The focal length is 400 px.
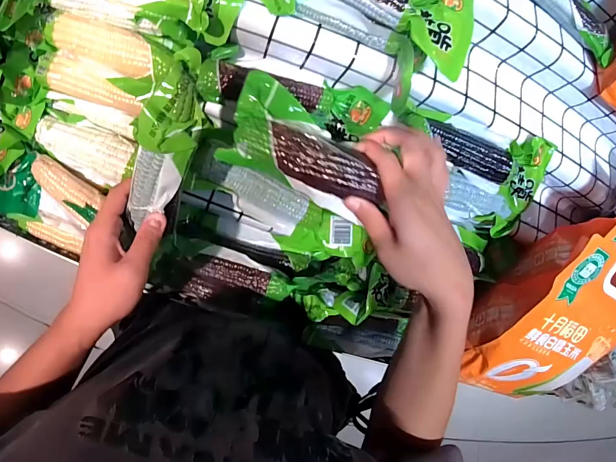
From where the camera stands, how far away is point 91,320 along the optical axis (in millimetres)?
301

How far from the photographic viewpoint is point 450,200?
0.472 metres

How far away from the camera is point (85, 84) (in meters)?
0.361

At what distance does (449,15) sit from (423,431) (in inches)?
16.30

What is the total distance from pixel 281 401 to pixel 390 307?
0.718ft

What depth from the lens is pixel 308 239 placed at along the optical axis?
52.0cm

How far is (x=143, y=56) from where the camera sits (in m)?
0.346

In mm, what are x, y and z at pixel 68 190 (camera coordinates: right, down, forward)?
(-282, -45, 406)

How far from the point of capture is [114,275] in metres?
0.304

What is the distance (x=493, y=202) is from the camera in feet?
1.586

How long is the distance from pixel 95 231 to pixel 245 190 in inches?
7.36

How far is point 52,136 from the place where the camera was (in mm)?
394

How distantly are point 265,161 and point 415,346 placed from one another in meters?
0.228

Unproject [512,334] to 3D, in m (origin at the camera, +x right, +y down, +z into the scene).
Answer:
(0.265, 0.132, 0.441)

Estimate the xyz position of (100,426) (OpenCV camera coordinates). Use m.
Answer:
(-0.123, 0.129, 0.204)

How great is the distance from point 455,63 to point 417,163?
0.114 meters

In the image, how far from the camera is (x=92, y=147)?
0.403 meters
